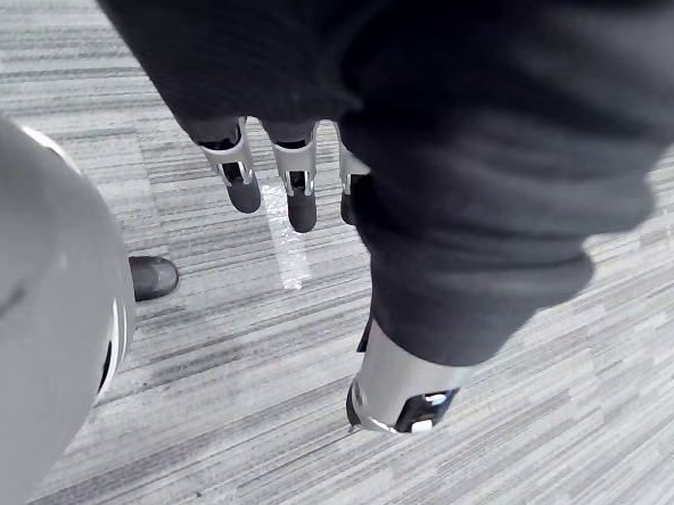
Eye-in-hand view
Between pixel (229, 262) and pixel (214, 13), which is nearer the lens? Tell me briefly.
Pixel (214, 13), by the look of it.
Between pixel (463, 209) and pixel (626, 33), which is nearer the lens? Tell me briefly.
Pixel (626, 33), by the look of it.
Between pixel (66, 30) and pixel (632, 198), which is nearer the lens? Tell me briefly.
Pixel (632, 198), by the look of it.
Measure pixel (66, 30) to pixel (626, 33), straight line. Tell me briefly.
Roughly 72.3 cm in a straight line.
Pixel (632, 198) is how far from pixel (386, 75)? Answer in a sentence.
It's about 4.9 cm.
